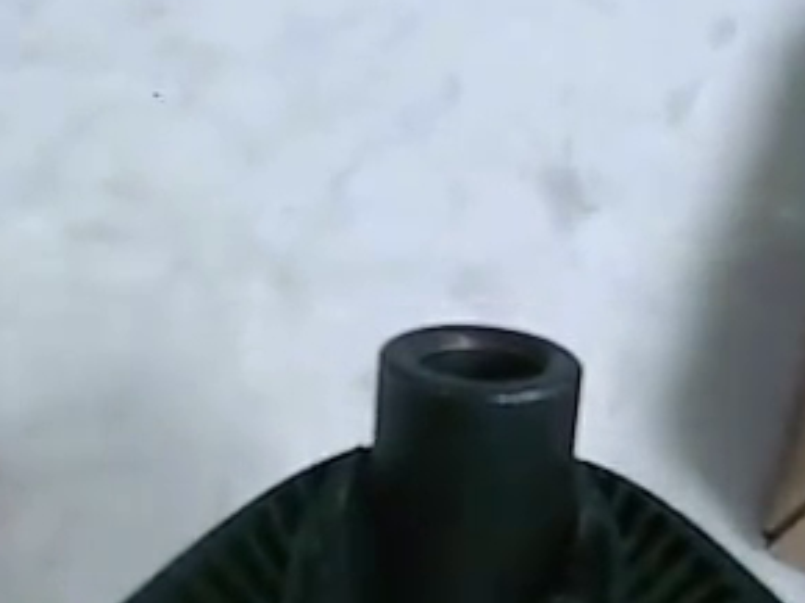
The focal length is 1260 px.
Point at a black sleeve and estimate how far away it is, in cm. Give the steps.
Location: (459, 457)
Opposite edges: (356, 536), (603, 536)
Size in pixels = 603 - 356 = 247 px
True size ≈ 2.4 cm
Depth = focal length * true size / size in pixels = 1260 * 2.4 / 247 = 12.2 cm
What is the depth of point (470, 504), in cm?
11.6
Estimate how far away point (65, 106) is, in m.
0.24
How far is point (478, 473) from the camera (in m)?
0.12
